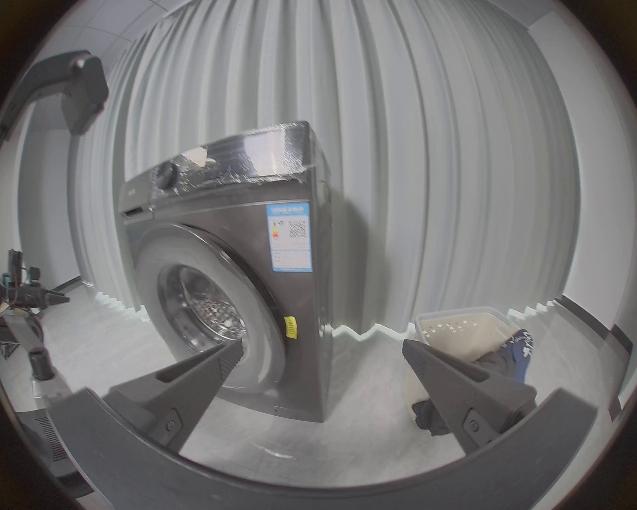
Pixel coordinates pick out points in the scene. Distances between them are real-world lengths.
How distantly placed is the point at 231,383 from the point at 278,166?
0.552 metres

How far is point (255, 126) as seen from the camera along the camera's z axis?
2.334ft

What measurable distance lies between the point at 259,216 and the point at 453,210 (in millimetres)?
843

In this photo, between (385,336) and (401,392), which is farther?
(385,336)

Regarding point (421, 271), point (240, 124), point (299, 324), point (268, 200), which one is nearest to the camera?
point (268, 200)

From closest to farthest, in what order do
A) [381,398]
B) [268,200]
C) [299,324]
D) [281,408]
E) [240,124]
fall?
[268,200], [299,324], [281,408], [381,398], [240,124]

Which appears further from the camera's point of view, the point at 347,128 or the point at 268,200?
the point at 347,128

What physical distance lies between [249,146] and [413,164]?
71.5cm

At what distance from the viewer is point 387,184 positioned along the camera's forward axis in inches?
29.71

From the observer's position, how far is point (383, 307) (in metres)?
0.932

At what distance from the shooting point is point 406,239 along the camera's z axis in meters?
0.772

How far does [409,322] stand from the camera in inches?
37.18

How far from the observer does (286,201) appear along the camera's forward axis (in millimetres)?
254

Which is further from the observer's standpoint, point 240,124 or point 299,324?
point 240,124

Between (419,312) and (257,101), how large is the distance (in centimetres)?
146.5

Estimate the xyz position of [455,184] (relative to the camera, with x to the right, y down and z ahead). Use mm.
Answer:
(631, -324, 638)

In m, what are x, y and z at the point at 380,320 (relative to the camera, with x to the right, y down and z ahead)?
(0.369, 0.396, 0.969)

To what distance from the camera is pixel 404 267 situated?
31.72 inches

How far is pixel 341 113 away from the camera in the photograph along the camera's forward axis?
676mm

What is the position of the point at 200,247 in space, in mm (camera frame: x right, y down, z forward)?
(-202, -12, 259)

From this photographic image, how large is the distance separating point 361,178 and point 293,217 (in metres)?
0.575

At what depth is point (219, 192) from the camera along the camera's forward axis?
0.851ft

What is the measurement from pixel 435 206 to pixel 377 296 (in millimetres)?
541
